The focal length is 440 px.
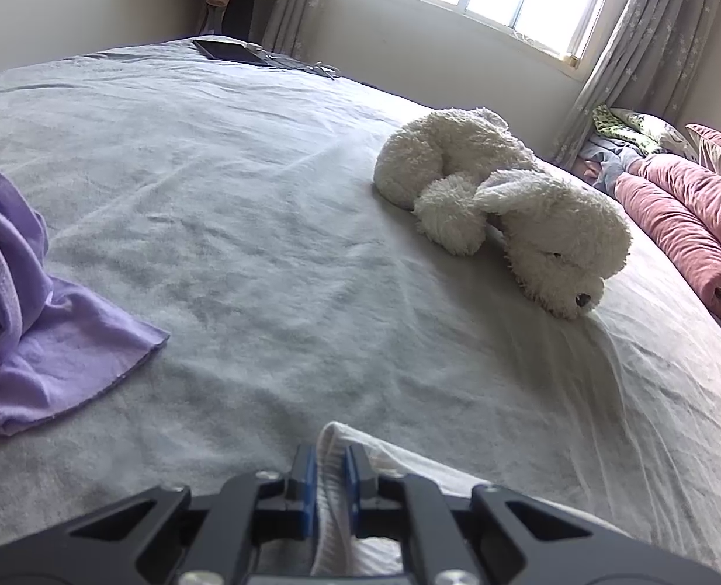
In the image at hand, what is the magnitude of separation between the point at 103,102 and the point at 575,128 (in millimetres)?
2203

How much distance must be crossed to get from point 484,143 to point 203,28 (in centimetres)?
226.5

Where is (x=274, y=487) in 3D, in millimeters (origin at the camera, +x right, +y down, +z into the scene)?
(-20, 45, 93)

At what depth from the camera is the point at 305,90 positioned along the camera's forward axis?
0.87m

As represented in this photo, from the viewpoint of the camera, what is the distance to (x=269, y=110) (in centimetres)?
64.3

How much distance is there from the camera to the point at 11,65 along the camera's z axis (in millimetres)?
1009

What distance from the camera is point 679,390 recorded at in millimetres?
358

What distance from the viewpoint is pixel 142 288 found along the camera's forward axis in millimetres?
212

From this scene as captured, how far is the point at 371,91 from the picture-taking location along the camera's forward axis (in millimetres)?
1208

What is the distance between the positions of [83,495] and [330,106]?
810mm

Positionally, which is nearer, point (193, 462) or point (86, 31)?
point (193, 462)

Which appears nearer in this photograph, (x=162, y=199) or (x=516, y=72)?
(x=162, y=199)

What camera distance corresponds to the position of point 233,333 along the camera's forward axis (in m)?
0.21

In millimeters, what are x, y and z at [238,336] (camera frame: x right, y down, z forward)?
(-59, 21, 207)

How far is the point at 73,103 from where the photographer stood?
1.484 feet

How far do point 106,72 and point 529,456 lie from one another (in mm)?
894

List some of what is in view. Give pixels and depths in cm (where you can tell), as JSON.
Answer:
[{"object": "dark tablet", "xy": [228, 49], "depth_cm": 115.0}, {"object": "rolled pink quilt", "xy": [714, 245]}, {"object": "elastic waistband", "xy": [334, 520]}, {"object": "white plush dog", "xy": [503, 222], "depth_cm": 38.2}]

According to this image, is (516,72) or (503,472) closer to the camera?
(503,472)
